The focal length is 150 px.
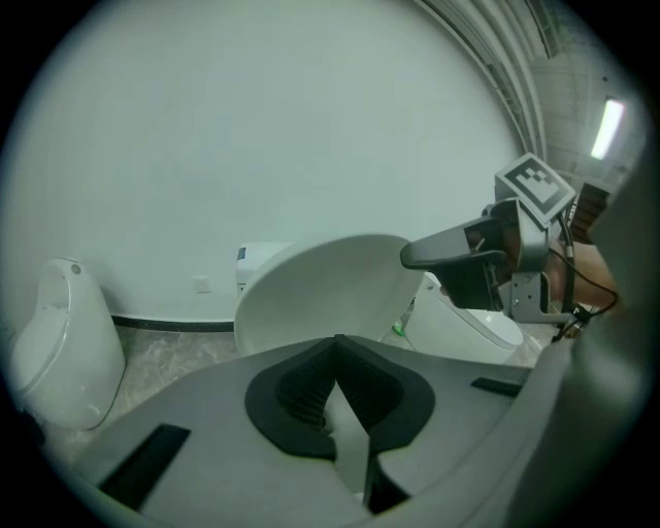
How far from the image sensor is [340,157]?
2.016ft

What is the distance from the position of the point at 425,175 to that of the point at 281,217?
0.885 meters

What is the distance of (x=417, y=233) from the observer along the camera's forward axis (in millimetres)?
999

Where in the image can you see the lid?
(319,294)

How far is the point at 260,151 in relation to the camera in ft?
1.621

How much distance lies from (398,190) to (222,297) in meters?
1.104

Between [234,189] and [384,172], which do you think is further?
[384,172]

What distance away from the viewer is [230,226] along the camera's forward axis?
1.892ft

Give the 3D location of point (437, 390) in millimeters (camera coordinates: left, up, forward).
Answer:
(-42, -50, 44)

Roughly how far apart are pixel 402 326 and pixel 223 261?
4.031 ft

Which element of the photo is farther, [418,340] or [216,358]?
[418,340]

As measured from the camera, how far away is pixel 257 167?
51.9 cm

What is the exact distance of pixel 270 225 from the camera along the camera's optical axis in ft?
2.112

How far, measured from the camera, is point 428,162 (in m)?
0.774

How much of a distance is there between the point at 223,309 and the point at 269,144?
0.818 m

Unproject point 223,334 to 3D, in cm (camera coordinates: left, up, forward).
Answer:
(63.9, -42.0, 76.6)

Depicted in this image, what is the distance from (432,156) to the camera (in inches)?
30.03

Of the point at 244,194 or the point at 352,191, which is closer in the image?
the point at 244,194
